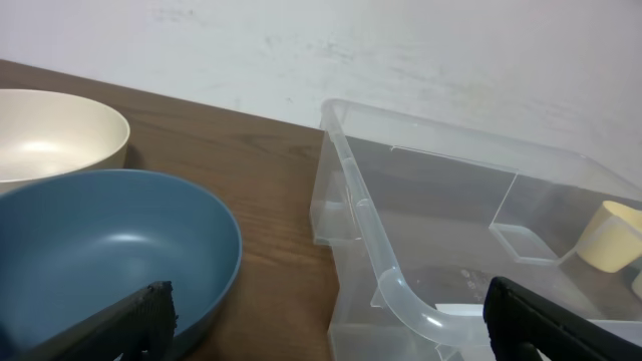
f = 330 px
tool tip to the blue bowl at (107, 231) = 25 cm.
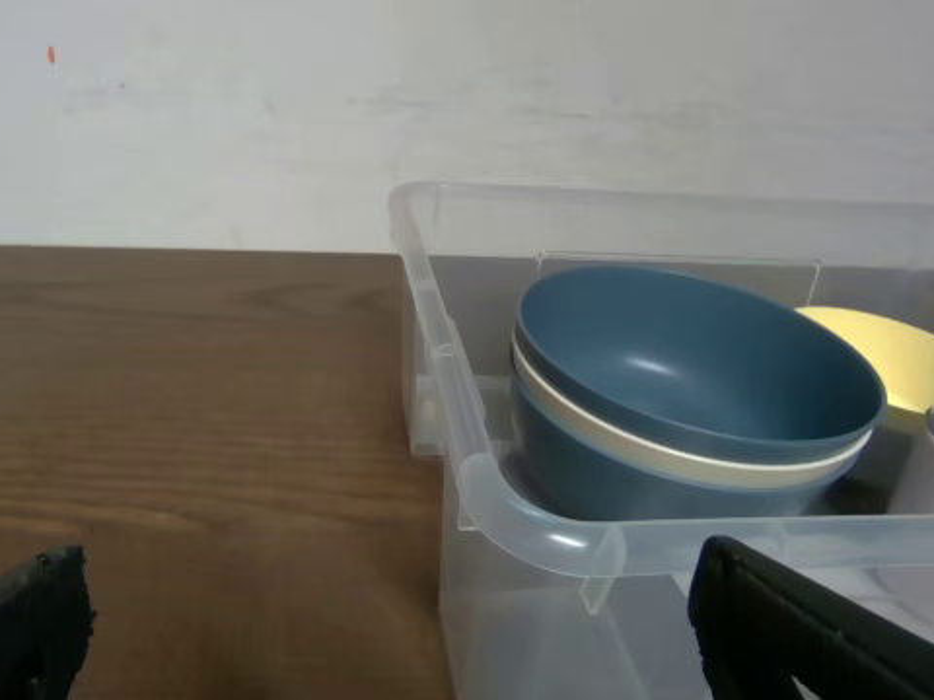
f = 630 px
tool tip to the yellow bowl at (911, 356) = 43 cm.
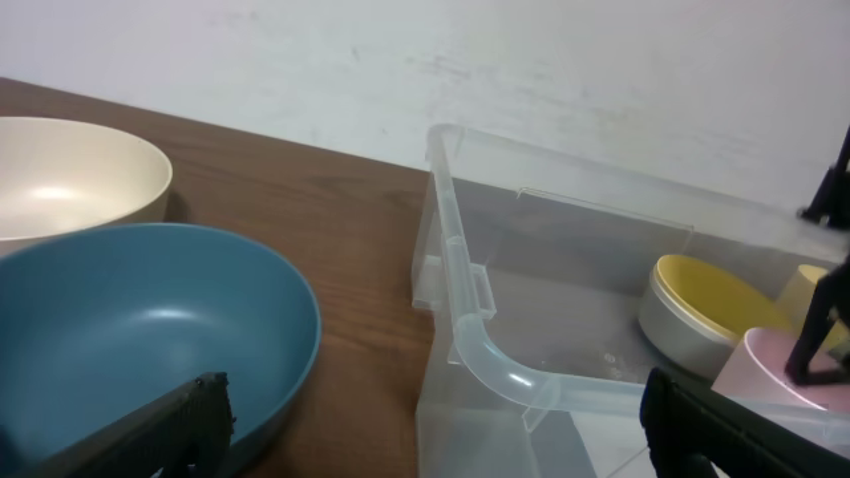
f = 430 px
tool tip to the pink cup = 28 cm.
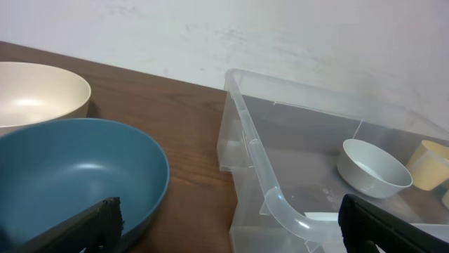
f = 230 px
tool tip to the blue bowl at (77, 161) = 25 cm.
